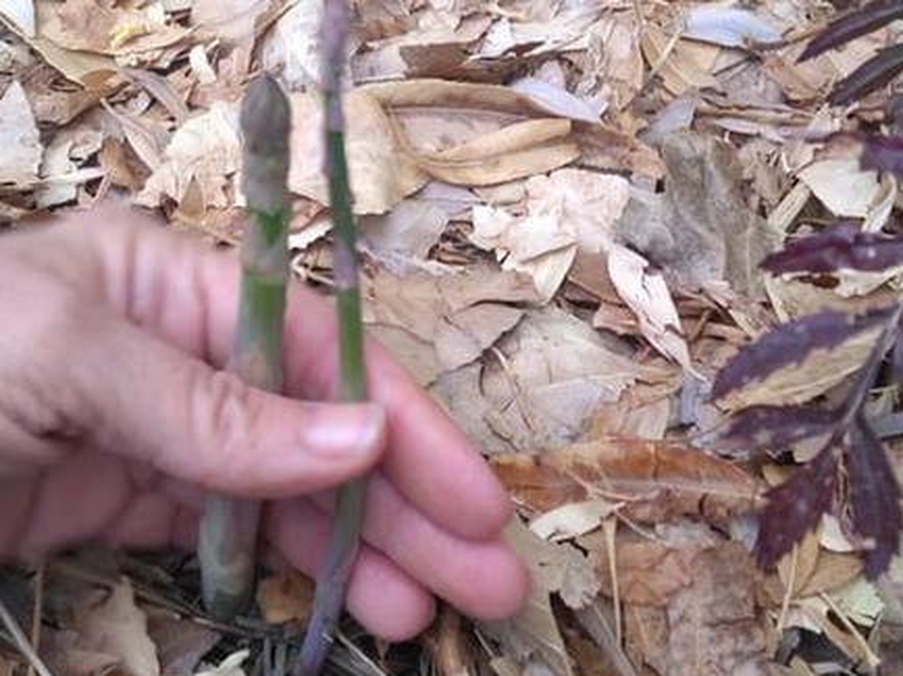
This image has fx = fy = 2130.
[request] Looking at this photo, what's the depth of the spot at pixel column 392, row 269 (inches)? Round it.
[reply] About 27 in.
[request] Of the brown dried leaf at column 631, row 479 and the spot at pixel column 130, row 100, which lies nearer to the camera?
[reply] The brown dried leaf at column 631, row 479 is in front.
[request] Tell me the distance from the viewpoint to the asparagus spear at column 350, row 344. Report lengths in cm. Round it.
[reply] Looks like 52 cm.
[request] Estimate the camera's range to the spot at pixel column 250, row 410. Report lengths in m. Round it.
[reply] About 0.54 m.
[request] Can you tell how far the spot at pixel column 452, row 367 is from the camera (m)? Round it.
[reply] The spot at pixel column 452, row 367 sits about 0.65 m away.
